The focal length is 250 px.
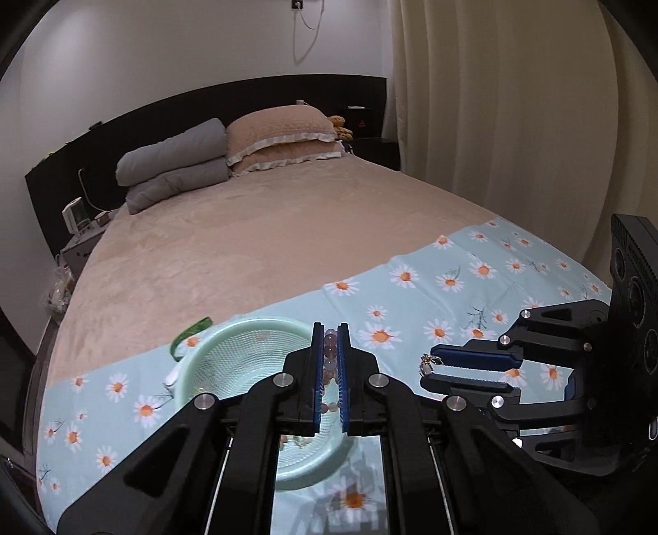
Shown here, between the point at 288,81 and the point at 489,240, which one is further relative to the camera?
the point at 288,81

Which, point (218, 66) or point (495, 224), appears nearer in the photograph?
point (495, 224)

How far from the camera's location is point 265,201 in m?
0.884

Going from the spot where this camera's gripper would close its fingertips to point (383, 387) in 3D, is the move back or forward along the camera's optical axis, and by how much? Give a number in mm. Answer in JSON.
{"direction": "back", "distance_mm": 56}

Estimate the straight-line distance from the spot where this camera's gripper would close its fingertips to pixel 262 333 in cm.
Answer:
22.2

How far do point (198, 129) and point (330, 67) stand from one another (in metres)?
1.130

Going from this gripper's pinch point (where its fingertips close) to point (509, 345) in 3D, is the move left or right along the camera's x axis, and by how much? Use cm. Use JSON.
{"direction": "right", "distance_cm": 11.1}

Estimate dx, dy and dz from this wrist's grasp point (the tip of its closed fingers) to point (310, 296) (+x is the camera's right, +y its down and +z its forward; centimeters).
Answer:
(-3.3, 1.8, 33.8)

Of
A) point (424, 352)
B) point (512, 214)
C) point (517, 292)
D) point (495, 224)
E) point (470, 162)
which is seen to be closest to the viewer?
point (424, 352)

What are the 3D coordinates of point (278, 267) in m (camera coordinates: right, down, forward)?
(-0.110, -0.002, 0.551)

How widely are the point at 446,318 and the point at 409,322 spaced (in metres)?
0.070

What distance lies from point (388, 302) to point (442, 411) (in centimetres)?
39.8

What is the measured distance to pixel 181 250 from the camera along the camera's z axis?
644 millimetres

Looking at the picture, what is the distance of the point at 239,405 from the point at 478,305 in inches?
18.54

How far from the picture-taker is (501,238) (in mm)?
633

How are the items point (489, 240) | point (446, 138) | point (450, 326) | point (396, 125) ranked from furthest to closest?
point (396, 125)
point (446, 138)
point (489, 240)
point (450, 326)

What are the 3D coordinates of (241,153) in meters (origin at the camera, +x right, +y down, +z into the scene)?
(-0.474, -0.629, 1.229)

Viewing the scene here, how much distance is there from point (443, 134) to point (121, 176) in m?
1.872

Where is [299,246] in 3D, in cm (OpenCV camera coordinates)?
(-7.0, -5.4, 61.7)

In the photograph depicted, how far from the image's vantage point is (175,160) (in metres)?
1.024

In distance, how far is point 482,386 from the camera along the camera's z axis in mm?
107

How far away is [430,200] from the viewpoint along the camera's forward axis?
847 mm

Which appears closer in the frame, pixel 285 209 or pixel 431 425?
pixel 431 425

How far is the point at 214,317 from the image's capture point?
1.410 ft

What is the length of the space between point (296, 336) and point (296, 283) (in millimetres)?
189

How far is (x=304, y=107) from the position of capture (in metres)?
1.345

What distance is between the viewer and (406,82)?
1.335 meters
